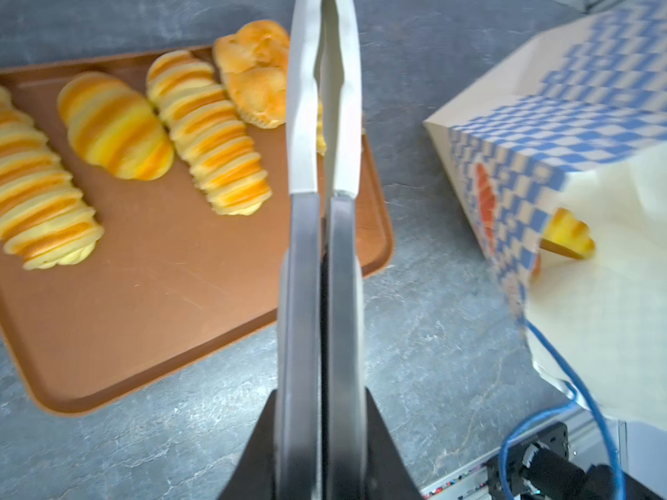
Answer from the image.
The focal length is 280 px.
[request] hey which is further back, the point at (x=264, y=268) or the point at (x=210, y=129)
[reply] the point at (x=264, y=268)
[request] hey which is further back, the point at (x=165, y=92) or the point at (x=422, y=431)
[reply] the point at (x=422, y=431)
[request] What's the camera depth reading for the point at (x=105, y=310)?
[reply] 242 millimetres
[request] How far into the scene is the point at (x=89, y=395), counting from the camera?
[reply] 239 millimetres
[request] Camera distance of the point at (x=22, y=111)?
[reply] 214 millimetres
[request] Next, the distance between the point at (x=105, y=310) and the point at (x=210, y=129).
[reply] 180 millimetres
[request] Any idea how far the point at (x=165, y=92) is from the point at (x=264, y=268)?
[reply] 178 millimetres
